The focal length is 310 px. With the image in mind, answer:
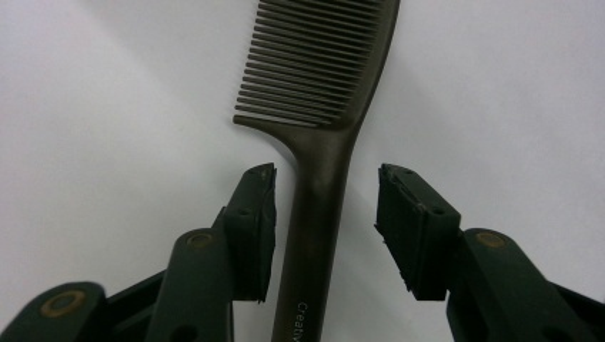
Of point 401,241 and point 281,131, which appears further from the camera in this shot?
point 281,131

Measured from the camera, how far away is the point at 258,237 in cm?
6.7

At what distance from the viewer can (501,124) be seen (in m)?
0.135

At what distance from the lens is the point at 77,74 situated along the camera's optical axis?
10.4cm

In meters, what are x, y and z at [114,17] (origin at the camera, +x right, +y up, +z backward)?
(-0.063, 0.052, -0.104)

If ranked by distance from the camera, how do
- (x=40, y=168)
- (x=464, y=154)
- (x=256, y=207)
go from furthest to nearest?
(x=464, y=154)
(x=40, y=168)
(x=256, y=207)

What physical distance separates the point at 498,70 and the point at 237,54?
0.109m

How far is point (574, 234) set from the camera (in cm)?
15.1

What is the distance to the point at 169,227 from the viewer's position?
0.116m

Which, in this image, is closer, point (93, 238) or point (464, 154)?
point (93, 238)

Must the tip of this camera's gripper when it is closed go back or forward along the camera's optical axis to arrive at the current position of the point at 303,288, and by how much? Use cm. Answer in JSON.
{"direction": "back", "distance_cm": 2.1}

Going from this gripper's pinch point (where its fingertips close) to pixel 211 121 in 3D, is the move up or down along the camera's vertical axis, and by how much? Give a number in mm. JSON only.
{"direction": "up", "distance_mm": 24}

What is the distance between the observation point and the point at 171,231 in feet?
0.381

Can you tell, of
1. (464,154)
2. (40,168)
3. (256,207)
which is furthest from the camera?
(464,154)

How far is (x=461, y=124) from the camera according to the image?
132 millimetres

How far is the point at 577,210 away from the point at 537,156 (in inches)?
1.47

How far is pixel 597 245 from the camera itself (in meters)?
0.154

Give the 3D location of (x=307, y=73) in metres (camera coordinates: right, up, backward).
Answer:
(0.002, 0.035, -0.112)

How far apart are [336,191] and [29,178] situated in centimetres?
10.5

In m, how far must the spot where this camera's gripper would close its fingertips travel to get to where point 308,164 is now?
0.016

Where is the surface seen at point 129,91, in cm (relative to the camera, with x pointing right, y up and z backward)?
(-6.0, 2.8, -10.8)

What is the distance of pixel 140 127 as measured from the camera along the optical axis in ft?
0.361

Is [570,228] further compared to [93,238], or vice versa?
[570,228]

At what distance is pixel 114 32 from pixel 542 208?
7.62 inches

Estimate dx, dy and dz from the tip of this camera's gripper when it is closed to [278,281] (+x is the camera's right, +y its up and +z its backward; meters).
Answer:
(-0.018, -0.036, -0.005)

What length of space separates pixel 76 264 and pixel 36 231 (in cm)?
1.7
